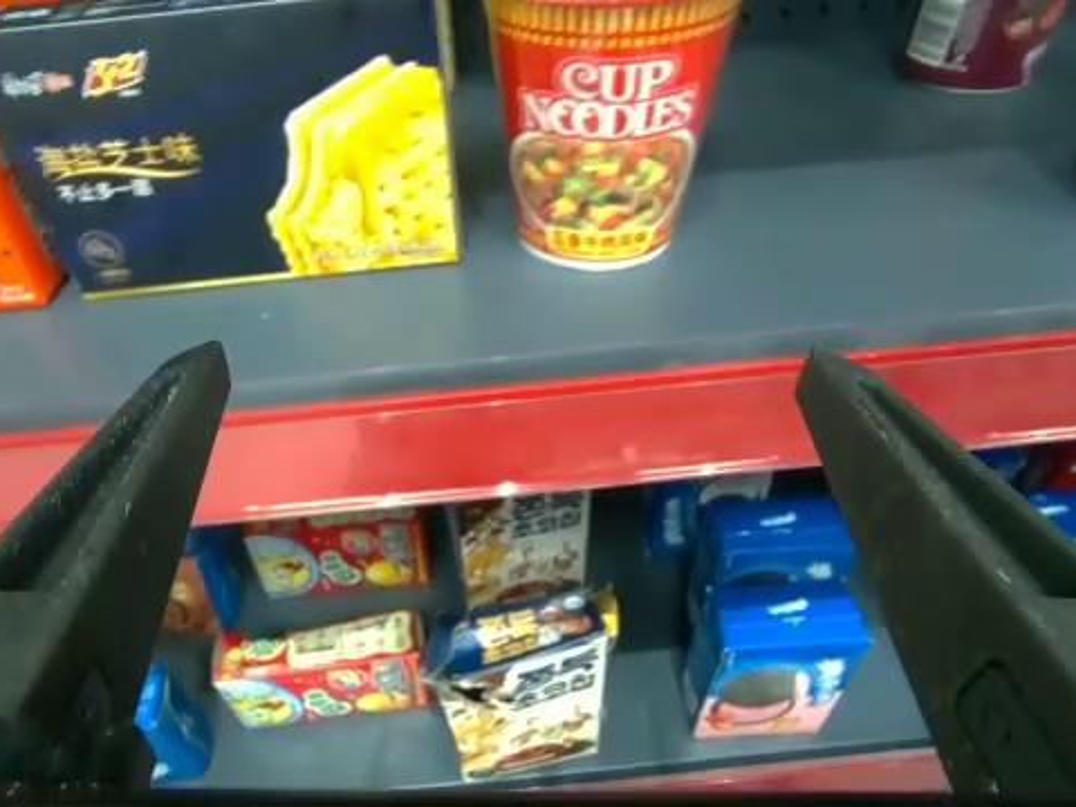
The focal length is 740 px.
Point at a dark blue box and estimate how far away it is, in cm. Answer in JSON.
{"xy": [223, 146], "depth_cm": 26.6}
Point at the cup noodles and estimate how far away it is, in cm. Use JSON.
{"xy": [608, 124], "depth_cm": 25.0}
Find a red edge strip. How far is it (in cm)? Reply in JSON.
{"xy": [521, 438], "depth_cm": 26.2}
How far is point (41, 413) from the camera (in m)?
0.267
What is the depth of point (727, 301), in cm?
28.1
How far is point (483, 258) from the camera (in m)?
0.310
